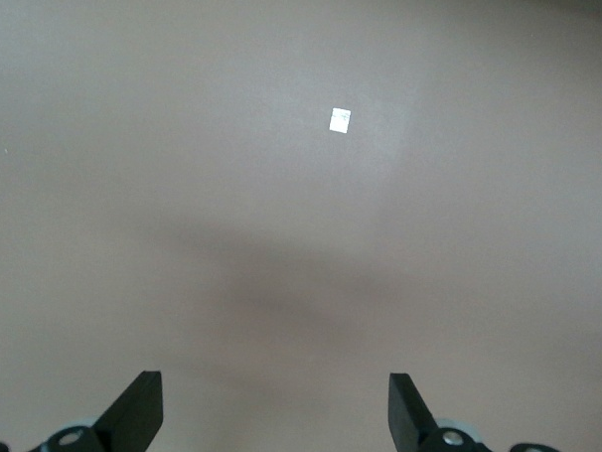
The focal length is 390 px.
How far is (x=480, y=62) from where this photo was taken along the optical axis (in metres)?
0.511

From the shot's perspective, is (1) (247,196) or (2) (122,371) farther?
(2) (122,371)

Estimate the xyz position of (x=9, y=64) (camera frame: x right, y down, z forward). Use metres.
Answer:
(-0.405, -0.225, 0.536)

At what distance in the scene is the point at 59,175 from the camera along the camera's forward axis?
21.87 inches

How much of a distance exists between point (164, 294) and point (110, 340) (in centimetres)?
11.7

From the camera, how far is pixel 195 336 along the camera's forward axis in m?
0.583

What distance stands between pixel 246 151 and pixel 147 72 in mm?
173

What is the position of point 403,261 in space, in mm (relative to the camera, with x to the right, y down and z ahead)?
(148, 52, 554)

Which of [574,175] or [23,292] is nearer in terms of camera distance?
[574,175]

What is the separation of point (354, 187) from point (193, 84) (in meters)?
0.262

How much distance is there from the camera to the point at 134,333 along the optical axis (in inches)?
23.09

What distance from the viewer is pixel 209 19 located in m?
0.517

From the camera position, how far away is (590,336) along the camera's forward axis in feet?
1.835

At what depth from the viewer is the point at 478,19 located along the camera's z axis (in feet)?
1.651

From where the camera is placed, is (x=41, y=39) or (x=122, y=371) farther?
(x=122, y=371)

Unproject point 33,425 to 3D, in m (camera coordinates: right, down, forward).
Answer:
(-0.438, 0.327, 0.617)

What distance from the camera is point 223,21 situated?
0.517m

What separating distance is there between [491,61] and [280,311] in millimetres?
451

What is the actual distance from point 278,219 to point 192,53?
0.833ft

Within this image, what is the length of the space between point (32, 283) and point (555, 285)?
0.780 metres

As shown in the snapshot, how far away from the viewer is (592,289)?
54.9 cm
